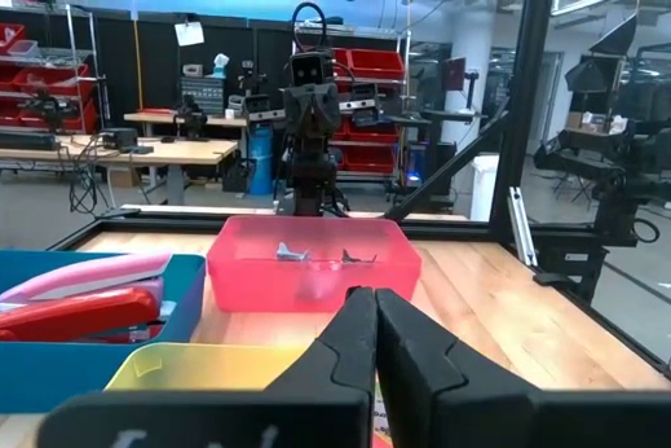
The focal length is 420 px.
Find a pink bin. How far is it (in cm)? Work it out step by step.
Position in the image: (261, 284)
Endpoints: (207, 263), (420, 263)
Size in the image = 420 - 207 = 213 px
Actual size: about 24.4 cm
Distance = focal length * actual size / size in the image = 420 * 24.4 / 213 = 48.1 cm
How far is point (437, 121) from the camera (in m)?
3.939
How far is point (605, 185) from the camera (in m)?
0.805
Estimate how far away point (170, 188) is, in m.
2.240
